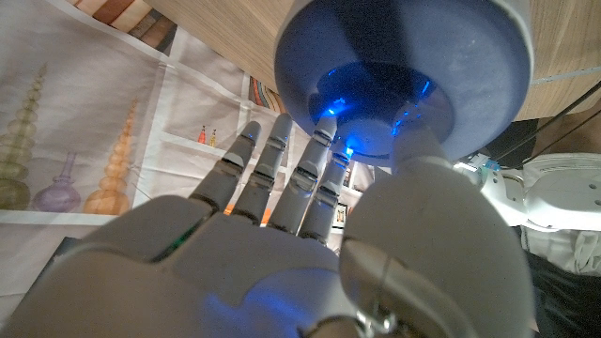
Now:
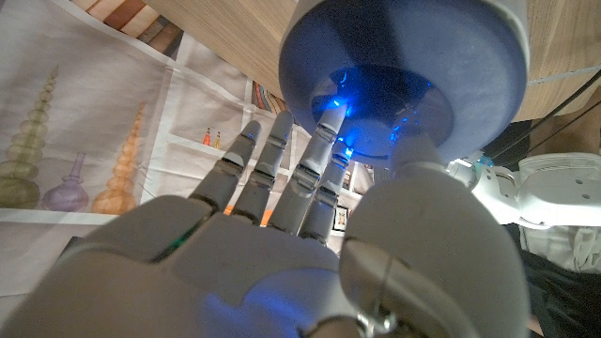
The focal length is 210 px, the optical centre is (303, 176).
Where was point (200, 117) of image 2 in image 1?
[195, 115]
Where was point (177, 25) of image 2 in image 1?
[170, 19]
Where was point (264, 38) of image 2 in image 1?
[260, 32]
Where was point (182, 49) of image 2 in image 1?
[176, 44]
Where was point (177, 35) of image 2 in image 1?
[171, 29]
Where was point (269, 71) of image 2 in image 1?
[266, 67]
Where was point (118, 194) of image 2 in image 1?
[111, 194]
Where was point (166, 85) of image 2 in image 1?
[159, 82]
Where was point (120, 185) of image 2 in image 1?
[113, 185]
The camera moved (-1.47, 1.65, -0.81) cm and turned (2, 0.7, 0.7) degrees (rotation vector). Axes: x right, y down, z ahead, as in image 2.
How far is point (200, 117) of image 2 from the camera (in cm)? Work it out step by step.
In image 1: (195, 115)
Lens distortion: small
Without the rotation = (195, 115) rotated by (-2, -0.7, -0.7) degrees = (192, 124)
Shift in x = 192 - 200 = -8 px, too small to triangulate
Estimated depth ≈ 48.9 cm
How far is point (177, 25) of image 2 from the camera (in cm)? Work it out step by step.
In image 1: (170, 19)
Lens distortion: small, but non-square pixels can throw off triangulation
Estimated depth ≈ 46.2 cm
